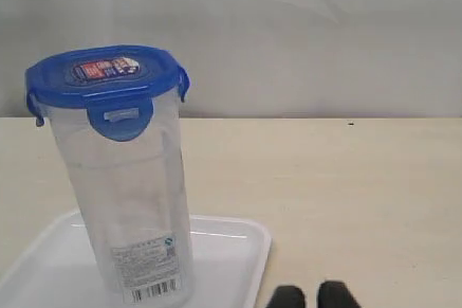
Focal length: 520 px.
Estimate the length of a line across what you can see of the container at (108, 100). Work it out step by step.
True span ≈ 18.5 cm
Opposite edges: (90, 49), (191, 292)
Span in pixels = √((191 − 90)² + (292 − 49)²) = 263 px
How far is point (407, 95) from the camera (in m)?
0.710
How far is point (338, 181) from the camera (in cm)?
56.3
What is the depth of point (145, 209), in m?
0.332
